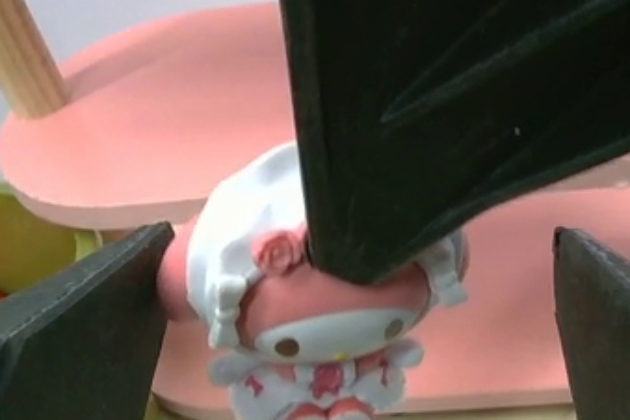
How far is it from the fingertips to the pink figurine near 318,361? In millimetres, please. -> About 25 millimetres
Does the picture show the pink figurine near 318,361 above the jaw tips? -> No
